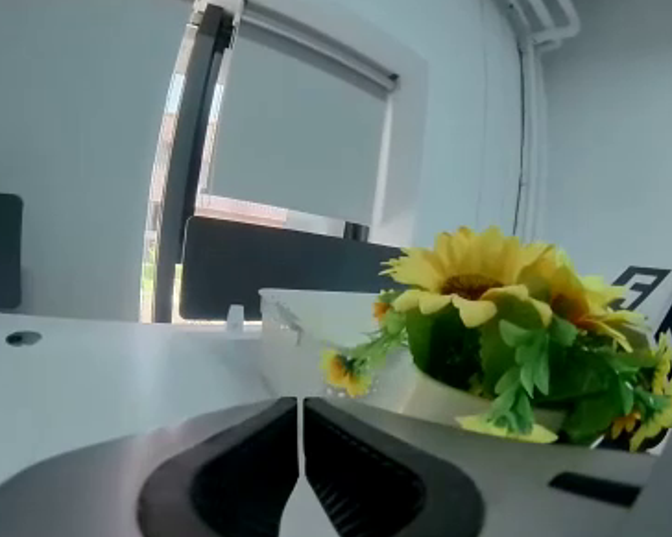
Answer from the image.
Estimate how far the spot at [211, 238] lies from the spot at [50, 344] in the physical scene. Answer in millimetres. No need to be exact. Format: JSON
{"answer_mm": 373}
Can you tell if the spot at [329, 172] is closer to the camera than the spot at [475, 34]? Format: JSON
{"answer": true}
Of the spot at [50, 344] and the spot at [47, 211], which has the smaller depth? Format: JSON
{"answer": "spot at [50, 344]"}
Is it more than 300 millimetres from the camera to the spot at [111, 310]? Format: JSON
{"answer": true}
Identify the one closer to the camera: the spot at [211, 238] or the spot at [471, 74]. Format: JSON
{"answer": "spot at [211, 238]"}
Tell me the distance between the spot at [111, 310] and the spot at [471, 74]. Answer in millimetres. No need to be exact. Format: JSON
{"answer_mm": 1787}
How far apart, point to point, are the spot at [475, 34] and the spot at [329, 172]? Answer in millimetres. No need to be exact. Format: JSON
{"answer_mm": 1241}
